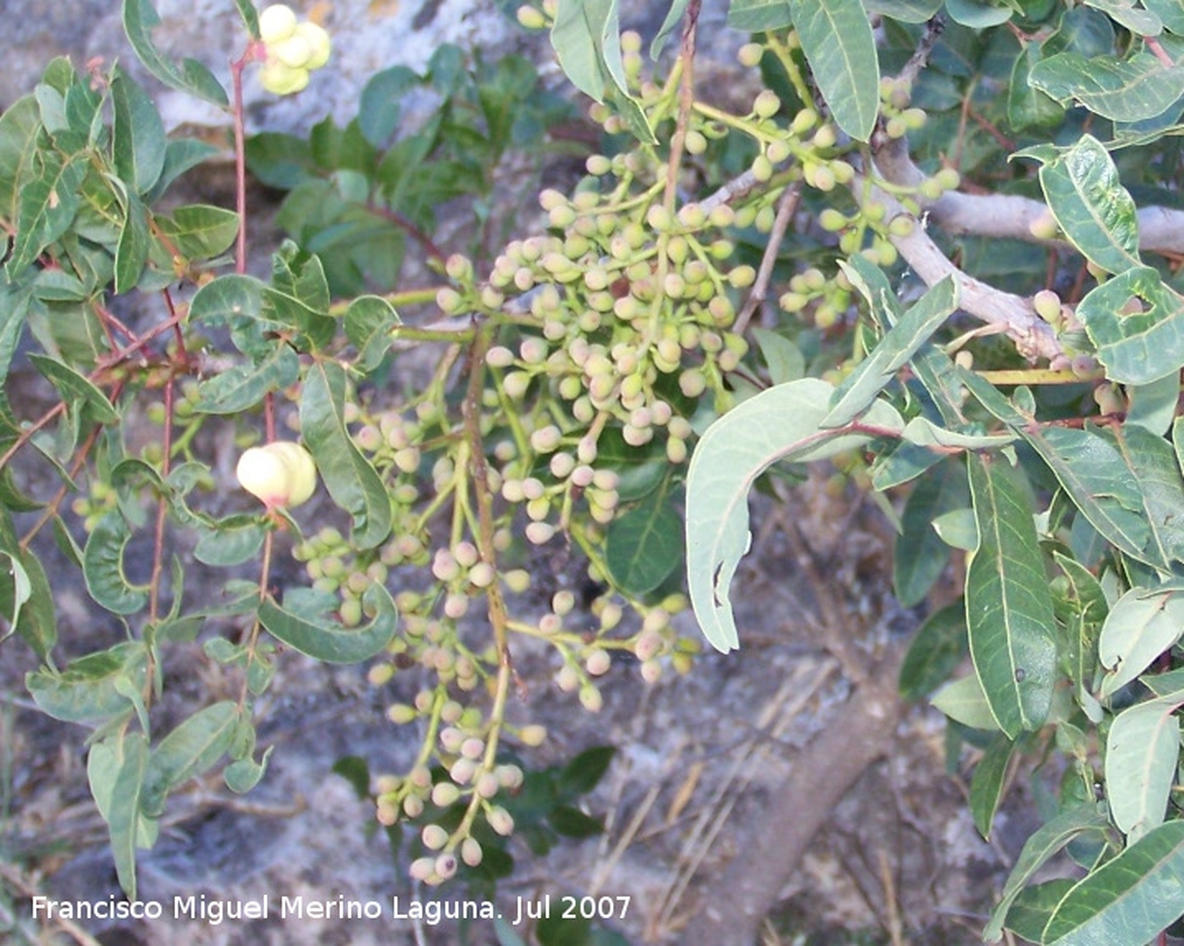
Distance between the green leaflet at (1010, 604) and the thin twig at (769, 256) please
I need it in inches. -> About 6.8 in.
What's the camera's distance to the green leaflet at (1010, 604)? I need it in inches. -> About 15.3 in.
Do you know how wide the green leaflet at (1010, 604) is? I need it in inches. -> About 0.7 in.
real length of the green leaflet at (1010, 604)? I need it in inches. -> About 2.2 in.
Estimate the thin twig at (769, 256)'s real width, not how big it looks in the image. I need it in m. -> About 0.003 m.
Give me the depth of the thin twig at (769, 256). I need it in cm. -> About 53.4 cm.
